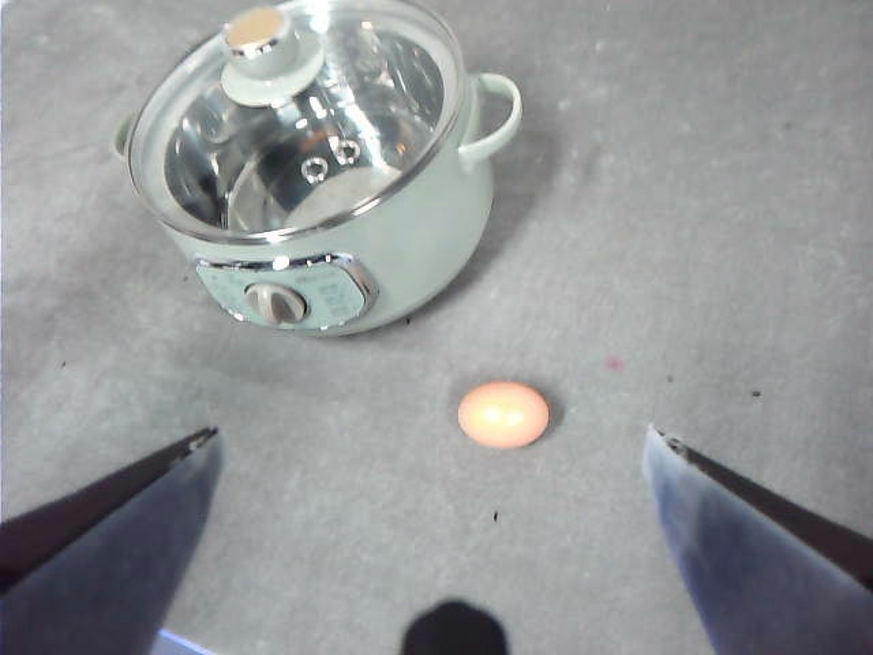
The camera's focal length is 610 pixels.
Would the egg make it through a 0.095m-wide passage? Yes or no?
yes
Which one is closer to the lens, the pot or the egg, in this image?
the egg
